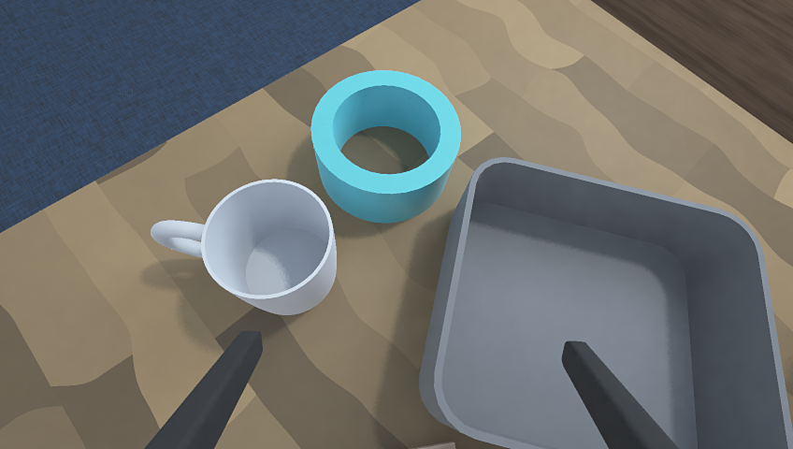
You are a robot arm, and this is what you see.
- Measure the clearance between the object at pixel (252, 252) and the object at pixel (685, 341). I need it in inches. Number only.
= 3
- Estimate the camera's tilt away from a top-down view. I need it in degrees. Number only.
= 23
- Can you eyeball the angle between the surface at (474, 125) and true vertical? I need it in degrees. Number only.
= 90
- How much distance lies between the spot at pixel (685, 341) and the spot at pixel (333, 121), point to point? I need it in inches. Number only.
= 11
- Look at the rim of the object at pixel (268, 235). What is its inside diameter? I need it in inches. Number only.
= 3
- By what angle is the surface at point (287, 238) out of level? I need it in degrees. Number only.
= 0
